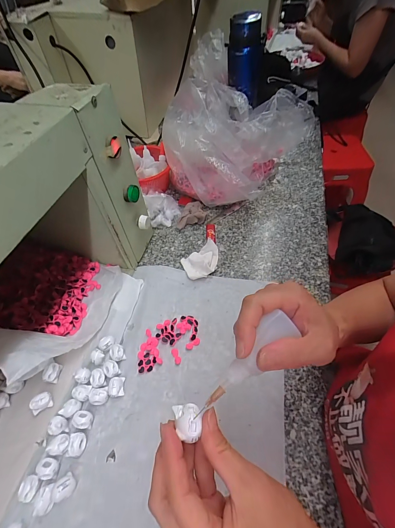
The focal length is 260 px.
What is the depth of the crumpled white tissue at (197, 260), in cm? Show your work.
Edge pixels: (185, 272), (218, 248)
Real size ≈ 7.8 cm
Apparent size = sqrt((218 - 185)^2 + (272 - 248)^2) = 41 px
Distance = focal length * real size / apparent size = 260 * 7.8 / 41 = 49.5 cm
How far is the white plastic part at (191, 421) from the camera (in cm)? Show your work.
Edge pixels: (189, 403), (189, 443)
Real size ≈ 3.1 cm
Apparent size = 443 - 403 = 40 px
Distance = focal length * real size / apparent size = 260 * 3.1 / 40 = 20.1 cm
